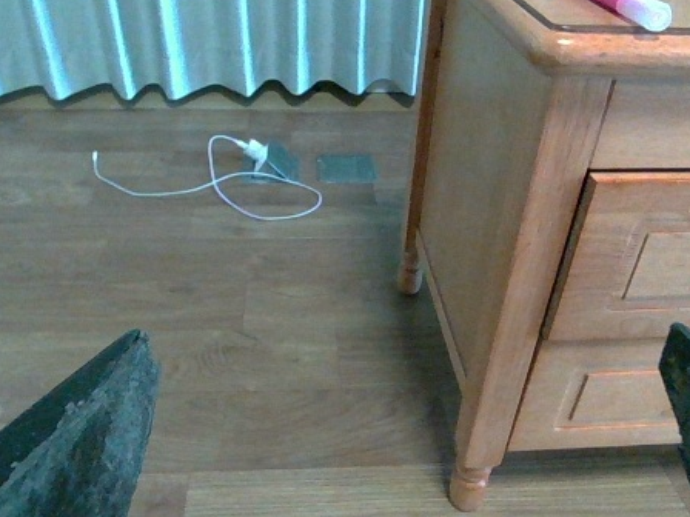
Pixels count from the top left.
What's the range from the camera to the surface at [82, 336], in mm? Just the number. 873
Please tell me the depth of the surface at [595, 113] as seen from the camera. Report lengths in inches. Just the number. 14.8
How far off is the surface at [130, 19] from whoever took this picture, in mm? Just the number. 1418
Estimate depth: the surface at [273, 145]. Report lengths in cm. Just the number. 133.8
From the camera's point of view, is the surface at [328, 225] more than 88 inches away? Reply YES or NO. NO
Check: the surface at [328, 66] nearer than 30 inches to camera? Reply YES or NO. NO
